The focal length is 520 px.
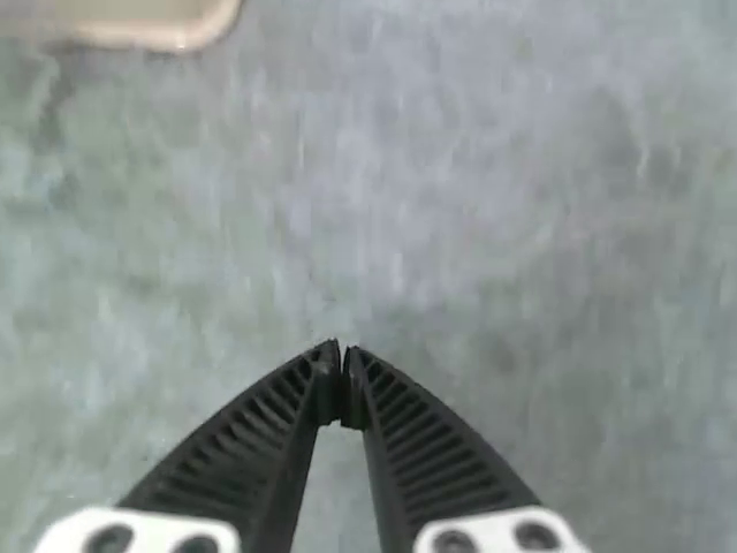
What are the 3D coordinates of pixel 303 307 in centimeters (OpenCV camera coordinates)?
(-2.3, 0.9, 15.5)

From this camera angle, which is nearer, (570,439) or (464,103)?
(570,439)

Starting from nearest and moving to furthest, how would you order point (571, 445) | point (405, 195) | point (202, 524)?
point (202, 524) → point (571, 445) → point (405, 195)

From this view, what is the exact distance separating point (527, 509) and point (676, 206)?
0.394ft

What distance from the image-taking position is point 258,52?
0.18 metres

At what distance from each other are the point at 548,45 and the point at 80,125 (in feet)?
0.52

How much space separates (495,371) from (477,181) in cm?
6.0

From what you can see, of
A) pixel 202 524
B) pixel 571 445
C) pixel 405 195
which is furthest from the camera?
pixel 405 195

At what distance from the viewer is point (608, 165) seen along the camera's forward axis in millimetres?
164

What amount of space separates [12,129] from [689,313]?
222 mm

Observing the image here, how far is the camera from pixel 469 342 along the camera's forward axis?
15.1cm

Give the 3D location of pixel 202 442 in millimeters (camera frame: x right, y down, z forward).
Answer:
(-32, 30, 93)

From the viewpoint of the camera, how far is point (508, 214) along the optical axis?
16.1cm

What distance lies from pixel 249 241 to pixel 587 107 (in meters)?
0.12

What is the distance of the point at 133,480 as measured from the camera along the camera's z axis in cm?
14.5

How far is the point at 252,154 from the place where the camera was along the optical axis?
0.17m

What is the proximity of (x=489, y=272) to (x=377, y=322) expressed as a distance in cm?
3.7

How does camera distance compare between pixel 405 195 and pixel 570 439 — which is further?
pixel 405 195

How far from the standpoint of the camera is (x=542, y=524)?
76 millimetres

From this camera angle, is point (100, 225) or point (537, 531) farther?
point (100, 225)

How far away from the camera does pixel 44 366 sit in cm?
15.2

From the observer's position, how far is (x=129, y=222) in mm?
164

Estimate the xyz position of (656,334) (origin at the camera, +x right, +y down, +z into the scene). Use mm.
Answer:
(80, 16, 151)
